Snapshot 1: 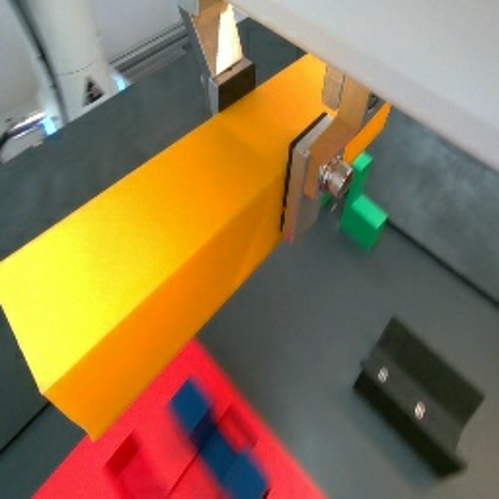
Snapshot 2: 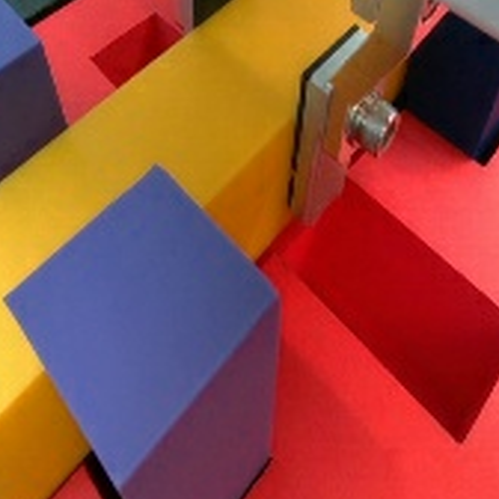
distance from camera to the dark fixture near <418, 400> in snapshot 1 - 383 millimeters
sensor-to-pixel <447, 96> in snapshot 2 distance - 153 millimeters
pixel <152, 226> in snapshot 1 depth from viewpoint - 112 millimeters
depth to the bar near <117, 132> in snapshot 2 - 109 millimeters
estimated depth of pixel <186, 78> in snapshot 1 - 477 millimeters
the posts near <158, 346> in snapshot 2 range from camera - 65 millimeters
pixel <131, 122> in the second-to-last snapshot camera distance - 433 millimeters
